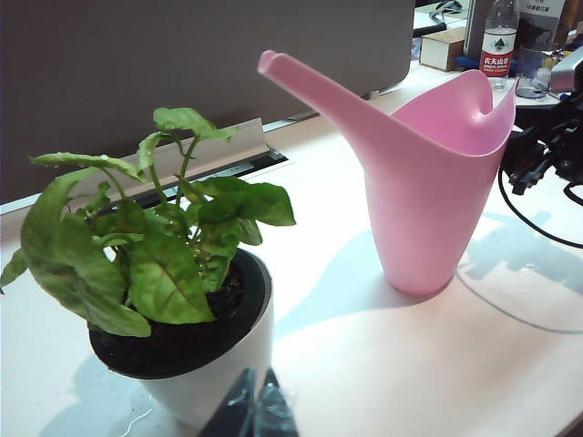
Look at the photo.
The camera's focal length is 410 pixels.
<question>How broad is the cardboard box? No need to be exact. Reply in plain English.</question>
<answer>Somewhere near 11 centimeters.</answer>
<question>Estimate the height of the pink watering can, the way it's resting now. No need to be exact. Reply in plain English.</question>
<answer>It stands 28 centimeters high.</answer>
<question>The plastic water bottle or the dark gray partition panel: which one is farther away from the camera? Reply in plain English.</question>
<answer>The plastic water bottle is further.</answer>
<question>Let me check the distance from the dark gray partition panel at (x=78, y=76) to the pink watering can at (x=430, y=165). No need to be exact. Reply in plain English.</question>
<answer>Around 56 centimeters.</answer>
